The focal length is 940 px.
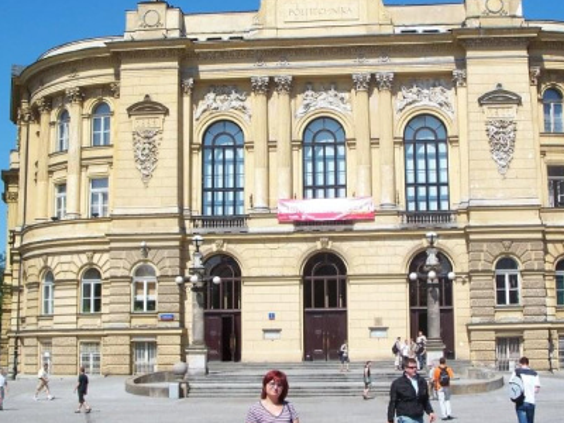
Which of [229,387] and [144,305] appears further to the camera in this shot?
[144,305]

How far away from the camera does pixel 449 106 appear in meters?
46.8

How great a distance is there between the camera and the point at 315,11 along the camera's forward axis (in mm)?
47847

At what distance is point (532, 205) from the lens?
44.4 metres

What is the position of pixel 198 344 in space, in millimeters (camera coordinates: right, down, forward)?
(-3501, 5571, 39701)

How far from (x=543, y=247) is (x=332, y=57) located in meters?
14.0

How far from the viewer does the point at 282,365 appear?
4263cm

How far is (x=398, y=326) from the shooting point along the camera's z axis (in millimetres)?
44875

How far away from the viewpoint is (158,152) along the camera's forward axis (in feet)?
154

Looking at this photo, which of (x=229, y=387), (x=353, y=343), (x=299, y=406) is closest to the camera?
(x=299, y=406)

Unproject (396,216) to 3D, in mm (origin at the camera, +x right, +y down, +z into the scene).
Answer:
(5589, 241, 45682)

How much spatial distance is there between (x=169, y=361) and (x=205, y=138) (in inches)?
445

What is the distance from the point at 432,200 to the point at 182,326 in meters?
13.7

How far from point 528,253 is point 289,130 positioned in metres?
13.1

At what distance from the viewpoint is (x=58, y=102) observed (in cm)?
5096

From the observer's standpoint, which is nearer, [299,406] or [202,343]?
[299,406]

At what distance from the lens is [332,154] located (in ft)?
155

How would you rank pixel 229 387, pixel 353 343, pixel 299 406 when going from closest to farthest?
pixel 299 406
pixel 229 387
pixel 353 343

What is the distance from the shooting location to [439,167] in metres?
46.6

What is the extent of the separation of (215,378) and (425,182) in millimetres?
15375

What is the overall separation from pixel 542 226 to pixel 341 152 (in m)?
10.5

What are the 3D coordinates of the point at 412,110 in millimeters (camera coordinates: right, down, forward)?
(6536, -5054, 46981)

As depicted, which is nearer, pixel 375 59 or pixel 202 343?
pixel 202 343
